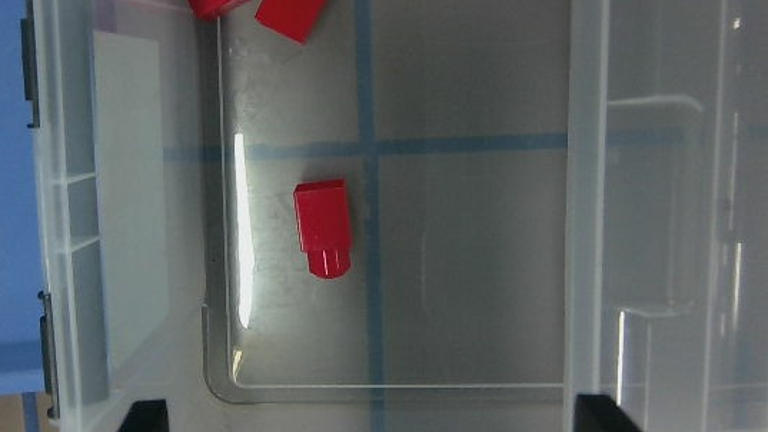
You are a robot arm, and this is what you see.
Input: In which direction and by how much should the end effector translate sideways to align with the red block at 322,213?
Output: 0.010 metres left
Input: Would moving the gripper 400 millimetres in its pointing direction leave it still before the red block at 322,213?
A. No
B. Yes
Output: A
